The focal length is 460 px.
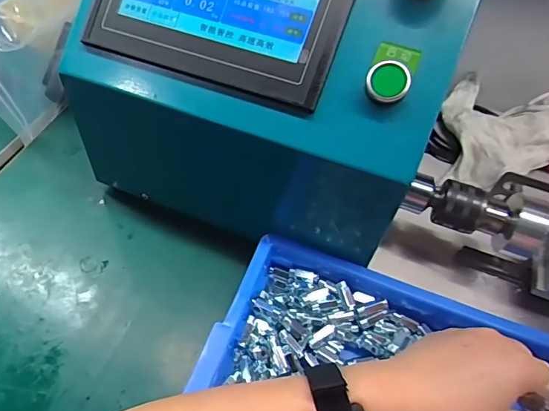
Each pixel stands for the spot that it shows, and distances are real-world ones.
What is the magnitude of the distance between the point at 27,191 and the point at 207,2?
0.30m

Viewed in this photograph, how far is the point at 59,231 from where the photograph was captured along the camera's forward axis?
46.7 cm

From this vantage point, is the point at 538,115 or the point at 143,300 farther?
the point at 538,115

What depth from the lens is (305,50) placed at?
33.4 centimetres

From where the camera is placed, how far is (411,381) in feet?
0.95

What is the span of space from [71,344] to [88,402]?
5.6cm

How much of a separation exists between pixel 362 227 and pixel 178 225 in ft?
0.62

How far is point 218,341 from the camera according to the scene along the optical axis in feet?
1.22

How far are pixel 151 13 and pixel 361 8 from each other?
0.529 ft

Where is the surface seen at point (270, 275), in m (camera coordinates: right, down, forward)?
(-0.004, 0.068, 0.448)

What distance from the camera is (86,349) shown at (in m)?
0.40

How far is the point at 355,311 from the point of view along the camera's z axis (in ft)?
1.38

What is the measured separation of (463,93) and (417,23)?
26.2cm

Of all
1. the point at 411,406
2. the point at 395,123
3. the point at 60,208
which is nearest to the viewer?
the point at 411,406

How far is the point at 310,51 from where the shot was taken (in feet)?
1.09

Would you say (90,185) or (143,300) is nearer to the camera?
(143,300)

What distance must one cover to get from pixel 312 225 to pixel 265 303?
0.10 m

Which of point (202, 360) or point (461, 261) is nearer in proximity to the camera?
point (202, 360)

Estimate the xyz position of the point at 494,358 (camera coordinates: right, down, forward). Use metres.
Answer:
(0.135, 0.095, 0.299)

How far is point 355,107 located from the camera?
0.34 metres

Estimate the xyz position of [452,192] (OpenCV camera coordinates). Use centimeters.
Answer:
(14.6, -1.1, 39.4)

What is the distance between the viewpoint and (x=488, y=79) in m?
0.70

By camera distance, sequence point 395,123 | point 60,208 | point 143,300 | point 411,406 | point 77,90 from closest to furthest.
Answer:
point 411,406 < point 395,123 < point 77,90 < point 143,300 < point 60,208
